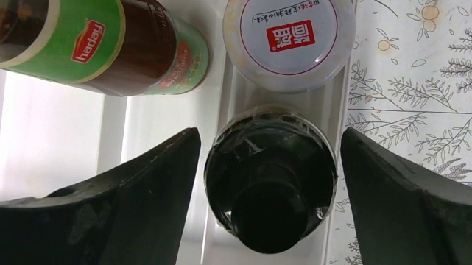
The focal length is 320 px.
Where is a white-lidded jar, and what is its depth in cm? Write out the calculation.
Location: (290, 26)
Endpoints: (223, 27), (355, 27)
Size in pixels = 355 - 223 = 132 px
Real size ~ 6.0 cm
Distance = focal length * real size / size in pixels = 320 * 6.0 / 132 = 14.5 cm
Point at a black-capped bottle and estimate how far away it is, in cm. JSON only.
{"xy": [270, 188], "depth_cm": 10.0}
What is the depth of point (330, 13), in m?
0.143
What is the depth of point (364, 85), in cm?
24.1
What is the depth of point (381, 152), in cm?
11.0
